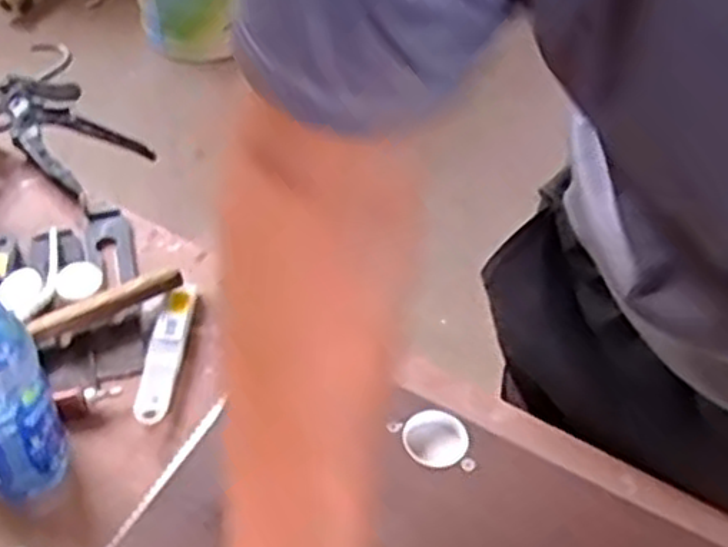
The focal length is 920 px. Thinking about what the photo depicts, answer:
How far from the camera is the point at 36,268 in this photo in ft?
2.331

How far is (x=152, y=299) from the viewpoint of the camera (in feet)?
2.307

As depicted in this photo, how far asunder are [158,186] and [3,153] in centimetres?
110.7

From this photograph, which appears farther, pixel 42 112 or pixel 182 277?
pixel 42 112

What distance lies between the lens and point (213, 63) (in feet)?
7.239

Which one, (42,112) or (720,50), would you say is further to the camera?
(42,112)

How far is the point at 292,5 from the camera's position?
0.310 m

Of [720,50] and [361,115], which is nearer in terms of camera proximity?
[720,50]

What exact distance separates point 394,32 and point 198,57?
197.6 cm

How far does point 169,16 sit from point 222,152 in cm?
37.4

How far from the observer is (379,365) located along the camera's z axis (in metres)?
0.438

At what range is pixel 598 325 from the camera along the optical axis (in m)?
0.596

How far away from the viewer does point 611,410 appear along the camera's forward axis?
61.8 cm

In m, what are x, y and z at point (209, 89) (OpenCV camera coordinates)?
(-0.368, -0.435, 2.187)

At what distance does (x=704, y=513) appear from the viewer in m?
0.614

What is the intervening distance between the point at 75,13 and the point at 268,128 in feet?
2.202

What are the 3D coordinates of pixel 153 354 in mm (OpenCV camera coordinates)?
(-154, 59, 664)

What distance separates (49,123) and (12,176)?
2.55 inches

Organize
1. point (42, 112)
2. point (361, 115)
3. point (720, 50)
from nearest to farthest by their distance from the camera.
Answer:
point (720, 50), point (361, 115), point (42, 112)

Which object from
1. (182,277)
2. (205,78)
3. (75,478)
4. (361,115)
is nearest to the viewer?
(361,115)

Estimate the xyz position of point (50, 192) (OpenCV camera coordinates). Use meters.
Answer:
(-0.272, -0.071, 0.782)

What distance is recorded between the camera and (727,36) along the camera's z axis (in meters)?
0.241

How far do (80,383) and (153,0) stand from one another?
1602 mm
